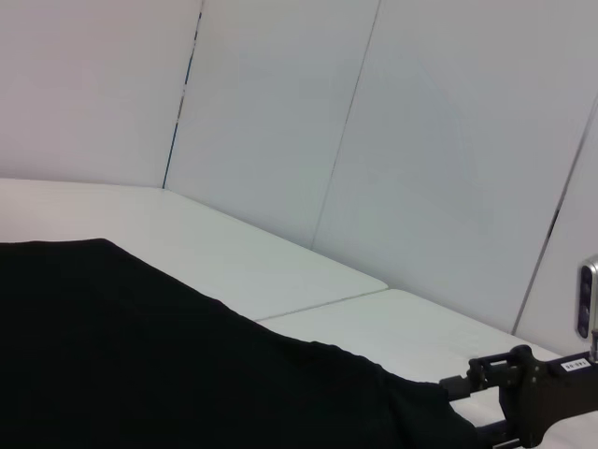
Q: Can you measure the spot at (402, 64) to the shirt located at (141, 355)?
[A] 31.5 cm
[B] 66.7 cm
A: B
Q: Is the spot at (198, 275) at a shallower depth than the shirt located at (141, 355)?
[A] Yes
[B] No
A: B
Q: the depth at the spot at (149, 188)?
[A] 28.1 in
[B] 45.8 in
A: B
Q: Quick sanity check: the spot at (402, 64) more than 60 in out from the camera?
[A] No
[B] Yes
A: A
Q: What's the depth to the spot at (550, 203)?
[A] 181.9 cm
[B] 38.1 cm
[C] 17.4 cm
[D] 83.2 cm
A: D
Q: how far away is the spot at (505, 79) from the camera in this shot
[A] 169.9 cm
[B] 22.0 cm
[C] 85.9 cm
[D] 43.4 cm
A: C
